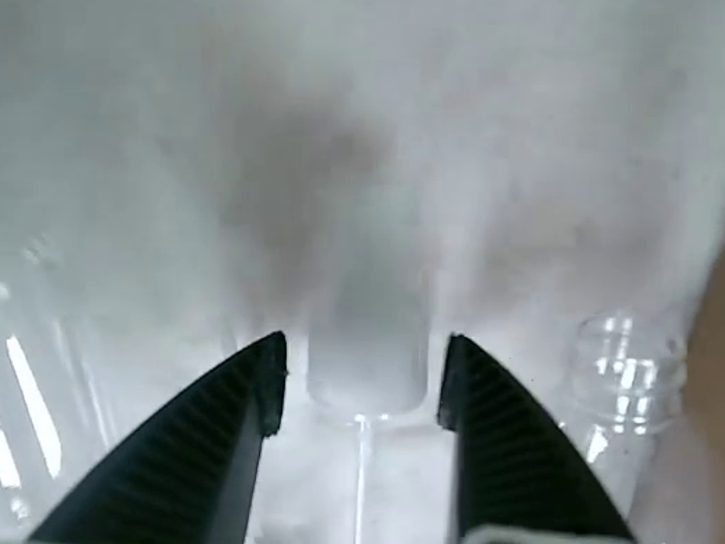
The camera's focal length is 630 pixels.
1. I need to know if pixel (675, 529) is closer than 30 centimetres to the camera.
Yes.
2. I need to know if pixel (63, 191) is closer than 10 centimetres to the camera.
No.
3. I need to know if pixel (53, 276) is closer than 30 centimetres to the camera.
Yes.
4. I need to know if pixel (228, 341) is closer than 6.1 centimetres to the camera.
No.
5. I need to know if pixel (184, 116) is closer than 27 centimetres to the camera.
Yes.
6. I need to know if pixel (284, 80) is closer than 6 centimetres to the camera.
No.
